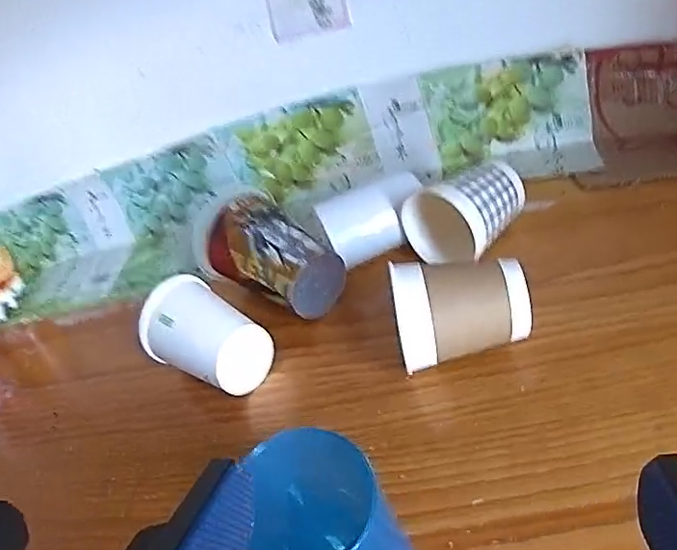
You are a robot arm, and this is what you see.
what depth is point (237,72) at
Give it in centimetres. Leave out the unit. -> 55.4
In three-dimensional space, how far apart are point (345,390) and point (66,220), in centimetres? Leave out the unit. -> 46.9
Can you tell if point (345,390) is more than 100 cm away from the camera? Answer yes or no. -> No
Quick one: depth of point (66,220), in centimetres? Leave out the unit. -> 68.6
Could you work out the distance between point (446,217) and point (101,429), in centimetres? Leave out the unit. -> 33.0
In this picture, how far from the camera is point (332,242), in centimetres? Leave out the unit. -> 47.3
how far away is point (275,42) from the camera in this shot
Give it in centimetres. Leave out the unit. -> 53.1
